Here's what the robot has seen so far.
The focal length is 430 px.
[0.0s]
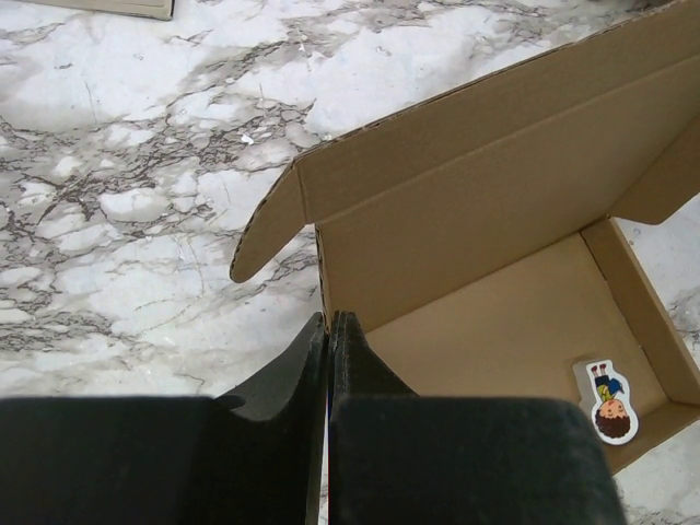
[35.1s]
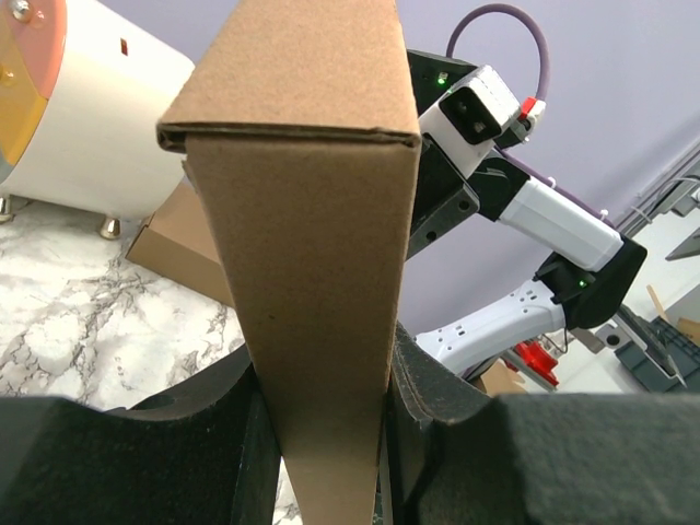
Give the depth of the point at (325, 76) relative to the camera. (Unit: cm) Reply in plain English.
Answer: Somewhere near 6.0 cm.
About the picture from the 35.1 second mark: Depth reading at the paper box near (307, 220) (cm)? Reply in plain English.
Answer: It's 6.0 cm away.
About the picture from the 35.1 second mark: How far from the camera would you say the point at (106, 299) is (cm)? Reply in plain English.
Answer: 50.3 cm, roughly.
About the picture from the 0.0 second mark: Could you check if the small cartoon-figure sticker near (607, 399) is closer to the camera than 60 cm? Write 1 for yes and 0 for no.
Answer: 1
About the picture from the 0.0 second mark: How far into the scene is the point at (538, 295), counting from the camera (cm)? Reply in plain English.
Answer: 29.3 cm or so.
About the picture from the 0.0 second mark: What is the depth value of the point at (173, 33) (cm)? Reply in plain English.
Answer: Close to 30.0 cm.
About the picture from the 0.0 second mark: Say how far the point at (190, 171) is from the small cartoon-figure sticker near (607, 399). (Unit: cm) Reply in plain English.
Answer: My estimate is 30.1 cm.
